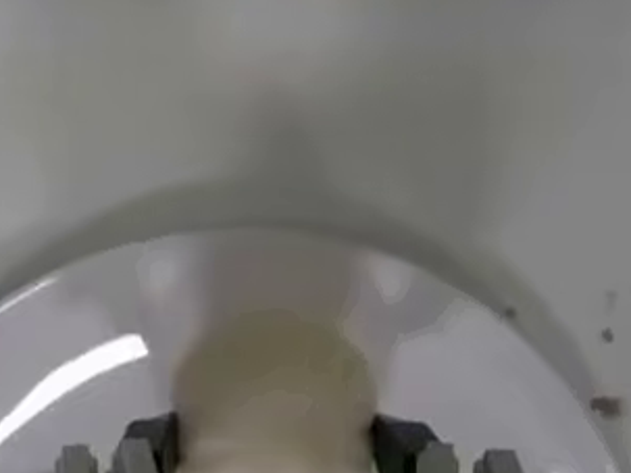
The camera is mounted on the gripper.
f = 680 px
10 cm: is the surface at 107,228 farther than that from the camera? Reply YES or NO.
YES

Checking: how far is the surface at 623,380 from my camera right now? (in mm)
311

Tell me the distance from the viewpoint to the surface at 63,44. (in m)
0.279

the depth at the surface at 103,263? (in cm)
25.5

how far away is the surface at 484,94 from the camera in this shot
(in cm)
31.3

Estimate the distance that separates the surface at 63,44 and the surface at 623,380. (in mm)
281

